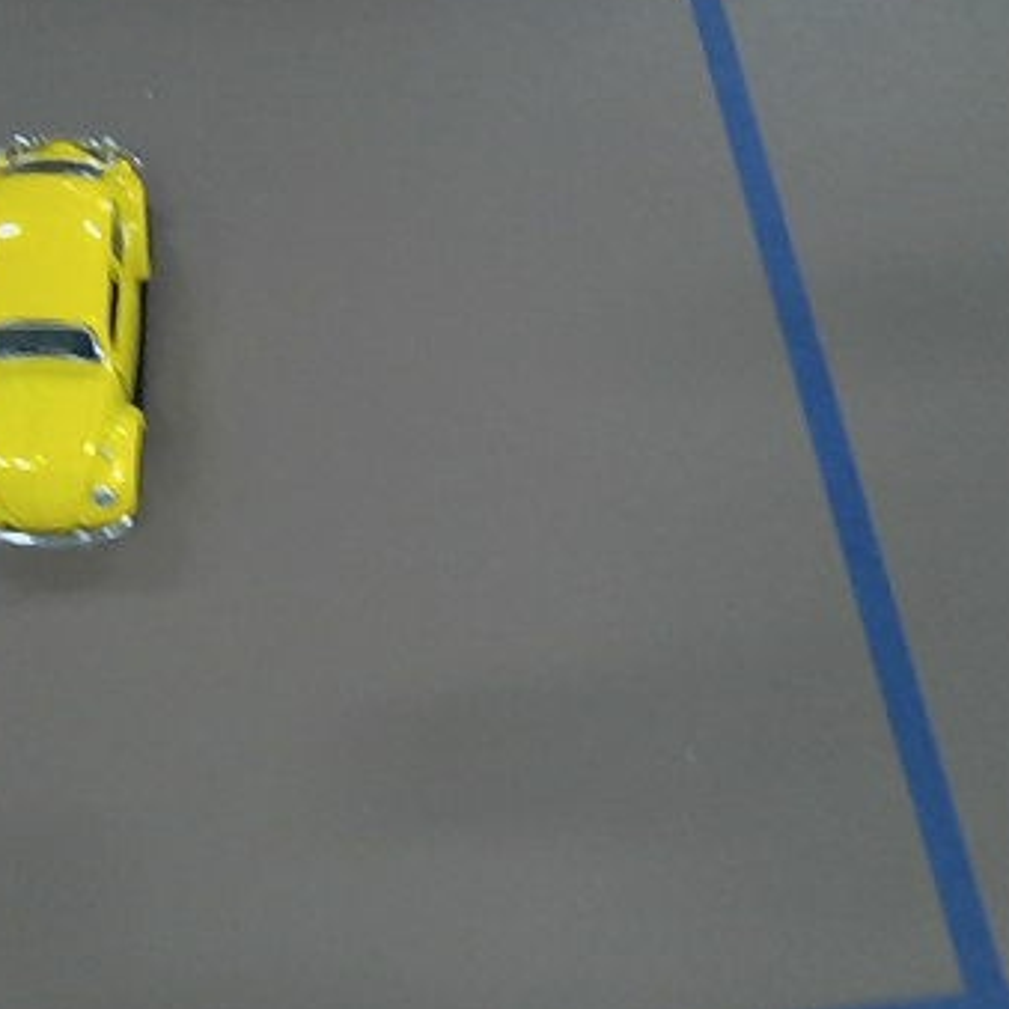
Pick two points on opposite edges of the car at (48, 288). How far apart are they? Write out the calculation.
Real span ≈ 10.8 cm
Edge pixels: (38, 546), (54, 139)
Span in the image = √((54 - 38)² + (546 - 139)²) = 407 px
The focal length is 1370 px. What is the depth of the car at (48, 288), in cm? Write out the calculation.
Distance = focal length · real span / span in the image = 1370 · 10.8 / 407 = 36.4 cm
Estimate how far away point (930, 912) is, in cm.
32.8
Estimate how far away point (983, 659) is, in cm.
35.2
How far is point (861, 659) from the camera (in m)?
0.35
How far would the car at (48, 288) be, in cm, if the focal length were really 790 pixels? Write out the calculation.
Distance = focal length · real span / span in the image = 790 · 10.8 / 407 = 21.0 cm
